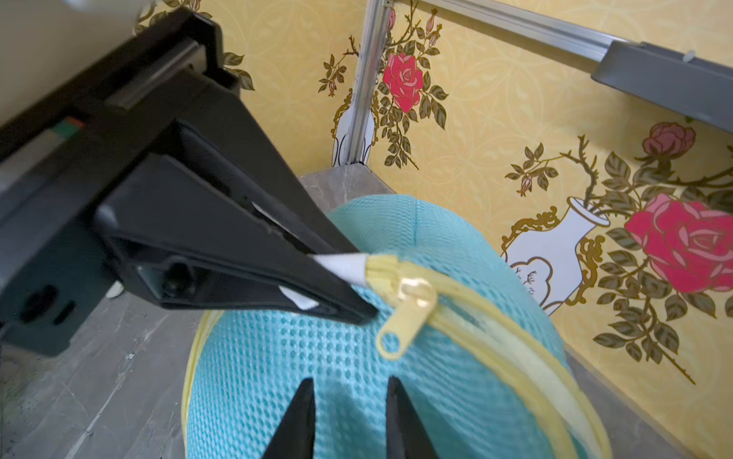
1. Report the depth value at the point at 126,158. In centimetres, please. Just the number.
7.0
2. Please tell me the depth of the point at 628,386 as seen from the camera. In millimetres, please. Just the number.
534
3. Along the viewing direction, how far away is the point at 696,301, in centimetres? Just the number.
44.7
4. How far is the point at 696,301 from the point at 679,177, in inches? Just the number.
6.2
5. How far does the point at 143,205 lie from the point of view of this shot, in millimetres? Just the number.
70
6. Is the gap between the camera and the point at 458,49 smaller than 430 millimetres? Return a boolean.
False
